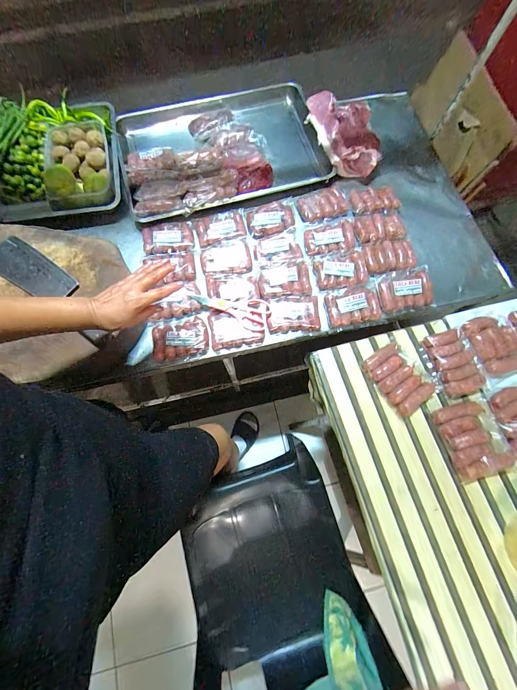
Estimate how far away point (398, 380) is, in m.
0.564
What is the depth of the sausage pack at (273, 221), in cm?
76.3
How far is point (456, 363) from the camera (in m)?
0.574
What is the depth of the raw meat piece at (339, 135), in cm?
80.9
